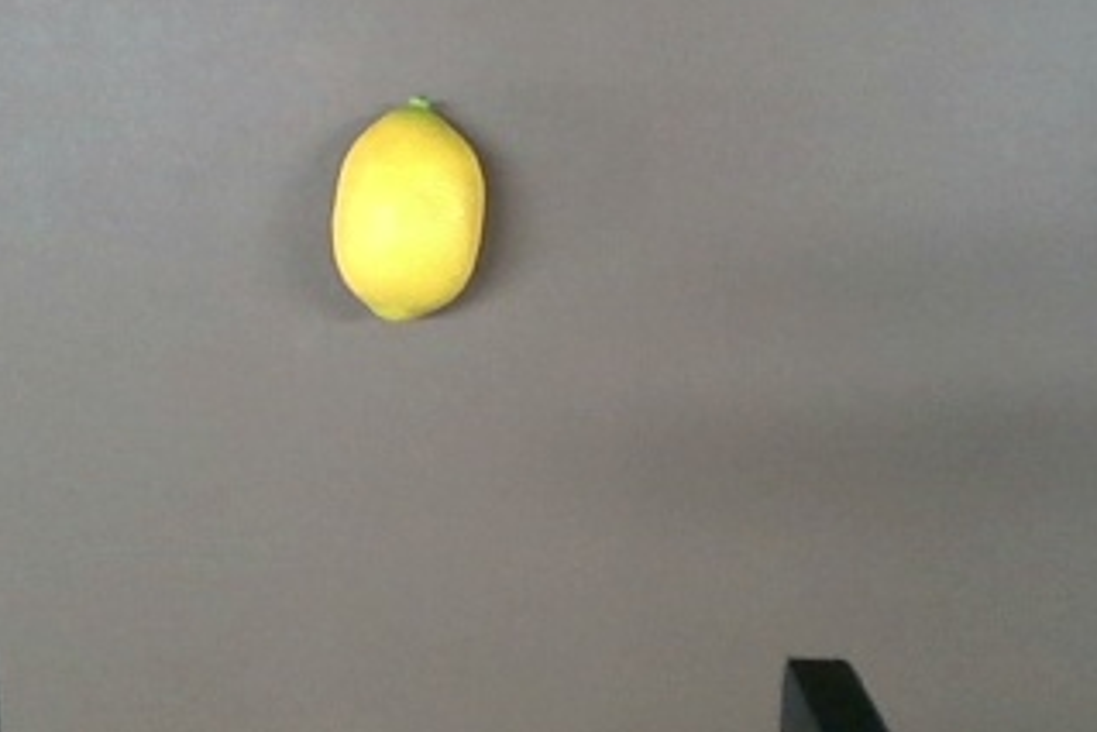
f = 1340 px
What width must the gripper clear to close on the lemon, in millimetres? Just about 60 mm.
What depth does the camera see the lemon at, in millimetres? That's 536 mm.
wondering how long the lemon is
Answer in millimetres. Roughly 90 mm at its longest.
